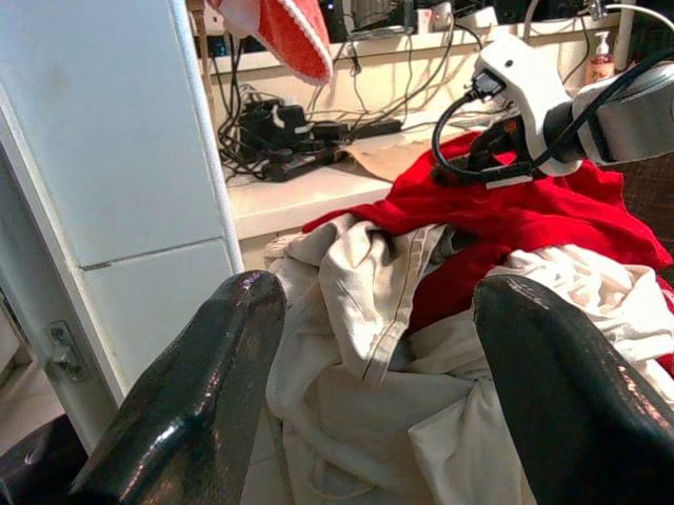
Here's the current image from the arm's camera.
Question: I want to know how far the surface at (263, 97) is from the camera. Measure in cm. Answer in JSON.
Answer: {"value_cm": 106.7}

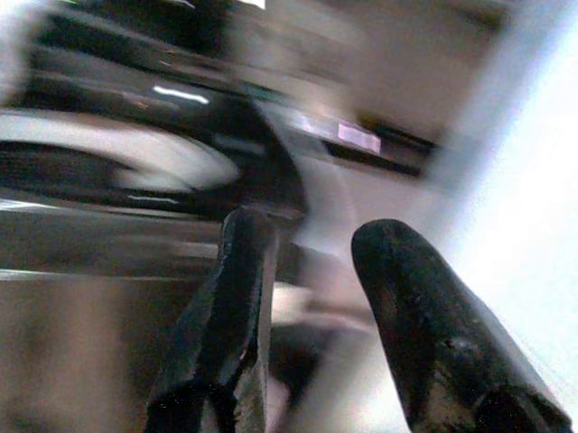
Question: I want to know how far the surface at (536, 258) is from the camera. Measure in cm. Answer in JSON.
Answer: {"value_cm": 22.3}

